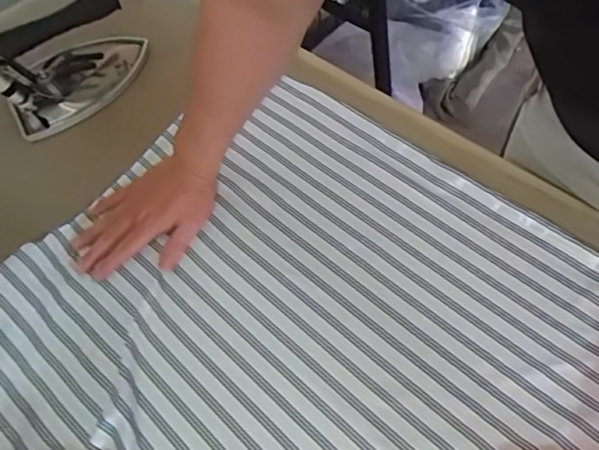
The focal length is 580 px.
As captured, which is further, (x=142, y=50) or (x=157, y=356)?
(x=142, y=50)

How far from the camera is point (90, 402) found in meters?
0.585

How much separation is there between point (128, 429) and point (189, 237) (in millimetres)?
208

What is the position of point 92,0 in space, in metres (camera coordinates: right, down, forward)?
(-0.276, -0.301, 0.784)

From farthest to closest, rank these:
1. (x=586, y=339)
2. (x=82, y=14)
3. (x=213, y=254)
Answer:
(x=82, y=14)
(x=213, y=254)
(x=586, y=339)

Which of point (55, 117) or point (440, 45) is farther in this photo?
point (440, 45)

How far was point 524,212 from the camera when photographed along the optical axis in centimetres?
59.6

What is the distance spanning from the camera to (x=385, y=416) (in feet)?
1.865

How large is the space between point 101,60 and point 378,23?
26.51 inches

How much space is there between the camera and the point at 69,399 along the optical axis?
58.5 cm

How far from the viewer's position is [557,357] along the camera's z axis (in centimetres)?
53.5

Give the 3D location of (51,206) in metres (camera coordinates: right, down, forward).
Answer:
(-0.347, -0.027, 0.840)

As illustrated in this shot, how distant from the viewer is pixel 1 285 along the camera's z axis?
2.093 ft

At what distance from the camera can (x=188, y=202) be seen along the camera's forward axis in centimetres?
66.2

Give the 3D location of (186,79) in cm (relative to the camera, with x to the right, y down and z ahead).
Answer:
(-17.8, -23.1, 92.5)

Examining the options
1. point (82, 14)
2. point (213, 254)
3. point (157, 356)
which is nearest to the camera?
point (157, 356)

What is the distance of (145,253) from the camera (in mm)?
662

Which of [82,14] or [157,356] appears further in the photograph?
[82,14]

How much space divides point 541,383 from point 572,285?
0.354ft

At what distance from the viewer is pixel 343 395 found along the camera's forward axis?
593mm

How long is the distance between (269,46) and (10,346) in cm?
40.2

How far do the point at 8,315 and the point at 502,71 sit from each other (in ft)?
4.984

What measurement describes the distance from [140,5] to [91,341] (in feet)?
1.493
